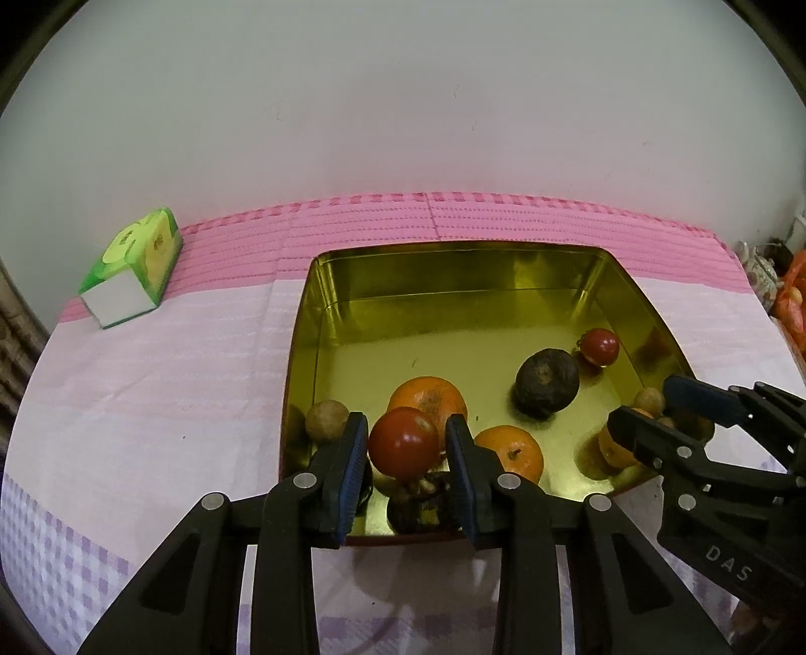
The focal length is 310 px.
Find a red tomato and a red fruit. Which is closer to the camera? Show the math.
Red tomato: pixel (404, 442), depth ≈ 10.3 cm
Red fruit: pixel (597, 344), depth ≈ 17.9 cm
Compare the depths: 10.3 < 17.9
Closer: red tomato
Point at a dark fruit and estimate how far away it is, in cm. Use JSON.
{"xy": [547, 381], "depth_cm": 16.2}
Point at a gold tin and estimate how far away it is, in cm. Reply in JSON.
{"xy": [460, 312], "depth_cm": 22.8}
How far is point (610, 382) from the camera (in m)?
0.186
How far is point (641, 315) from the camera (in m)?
0.177
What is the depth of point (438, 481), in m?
0.123
